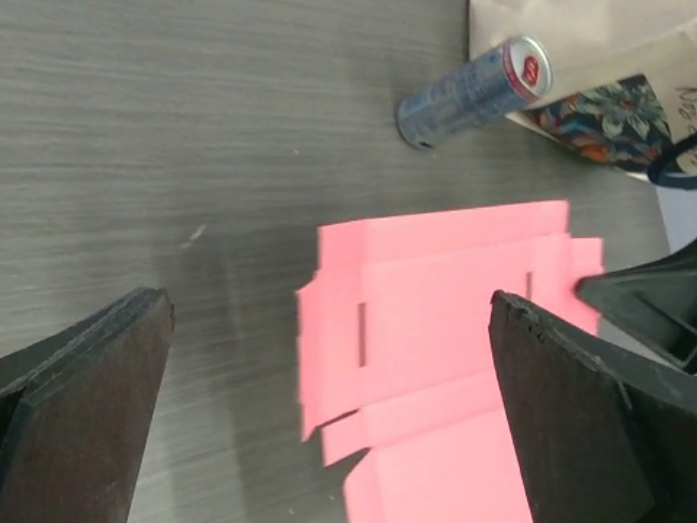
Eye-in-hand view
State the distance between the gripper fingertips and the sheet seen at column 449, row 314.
~18.3 centimetres
